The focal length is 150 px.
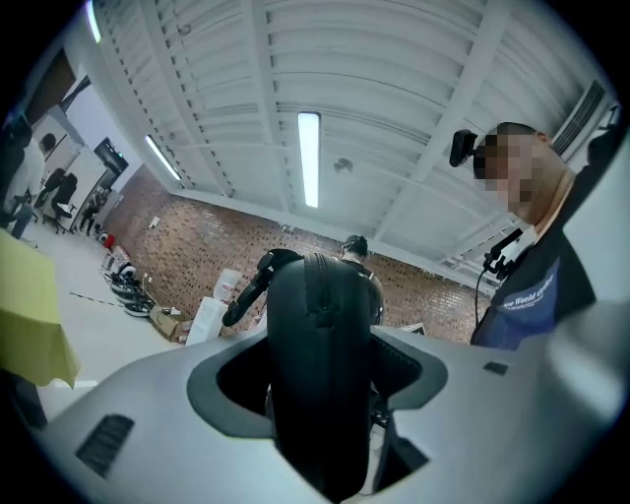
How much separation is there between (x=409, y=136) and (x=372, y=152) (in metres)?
0.440

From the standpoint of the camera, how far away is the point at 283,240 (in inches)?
98.41

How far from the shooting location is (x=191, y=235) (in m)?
2.485

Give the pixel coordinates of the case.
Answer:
(321, 374)

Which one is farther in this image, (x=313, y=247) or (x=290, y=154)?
(x=313, y=247)

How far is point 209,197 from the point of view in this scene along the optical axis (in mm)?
2898

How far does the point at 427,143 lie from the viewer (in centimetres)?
108.2

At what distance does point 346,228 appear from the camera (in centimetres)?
263.9

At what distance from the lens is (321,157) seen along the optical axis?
1705 mm

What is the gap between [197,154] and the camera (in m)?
2.109

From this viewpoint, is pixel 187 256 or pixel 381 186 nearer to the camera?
pixel 381 186

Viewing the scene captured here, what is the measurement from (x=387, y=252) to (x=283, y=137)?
237.2 cm

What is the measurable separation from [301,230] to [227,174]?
1940 mm

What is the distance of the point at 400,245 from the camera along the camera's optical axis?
8.330 ft

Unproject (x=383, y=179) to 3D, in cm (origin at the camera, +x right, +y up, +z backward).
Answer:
(82.8, 95.2, -170.8)

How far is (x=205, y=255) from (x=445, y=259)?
4.220 metres

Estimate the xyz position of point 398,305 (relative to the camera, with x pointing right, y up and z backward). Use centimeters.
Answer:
(124.5, -82.4, -210.7)

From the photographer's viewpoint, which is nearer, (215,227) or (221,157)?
(221,157)
